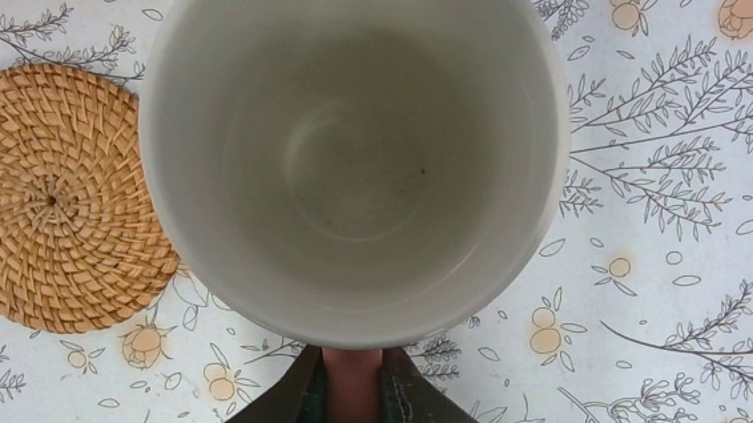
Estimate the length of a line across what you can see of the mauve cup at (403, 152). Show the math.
Real size ~ 7.9 cm
Edges: (141, 152), (566, 152)
Size in the image = 566 - 141 = 425 px
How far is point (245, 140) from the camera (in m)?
0.120
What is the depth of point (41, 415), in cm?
22.6
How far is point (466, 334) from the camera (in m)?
0.218
